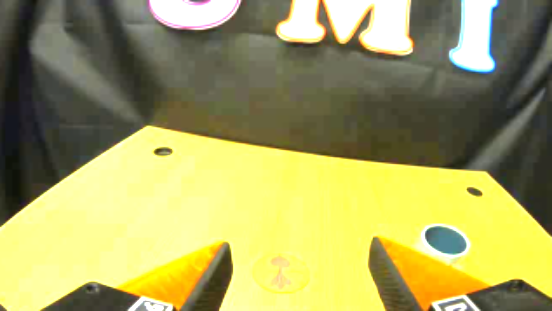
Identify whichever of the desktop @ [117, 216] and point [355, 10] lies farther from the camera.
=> Point [355, 10].
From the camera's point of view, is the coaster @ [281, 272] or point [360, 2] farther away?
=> Point [360, 2] lies farther out.
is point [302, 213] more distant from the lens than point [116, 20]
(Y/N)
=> N
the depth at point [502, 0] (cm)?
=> It's 43.5 centimetres away.
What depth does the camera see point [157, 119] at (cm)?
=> It's 71.7 centimetres away.
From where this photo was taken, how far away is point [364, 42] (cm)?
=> Looks like 56.1 centimetres.
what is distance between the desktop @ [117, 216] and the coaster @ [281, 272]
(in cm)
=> Somewhere around 28.7 centimetres.
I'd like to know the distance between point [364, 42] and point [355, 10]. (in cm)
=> Just about 9.2 centimetres.
